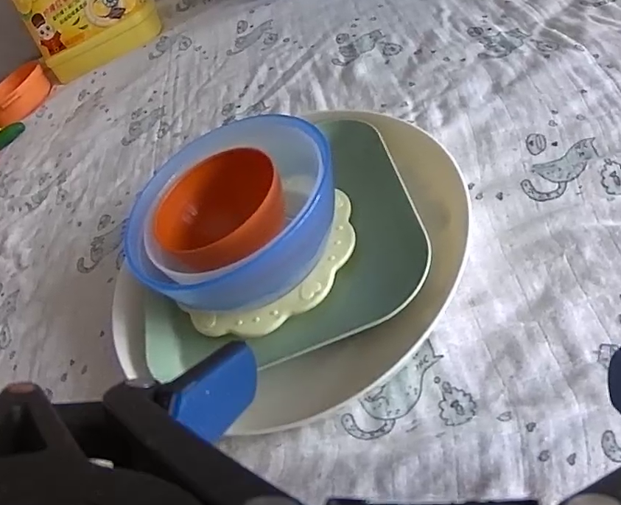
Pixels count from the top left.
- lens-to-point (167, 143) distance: 16.0in.
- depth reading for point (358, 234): 10.0in.
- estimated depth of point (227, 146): 10.7in.
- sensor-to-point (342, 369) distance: 8.2in.
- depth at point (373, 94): 13.5in.
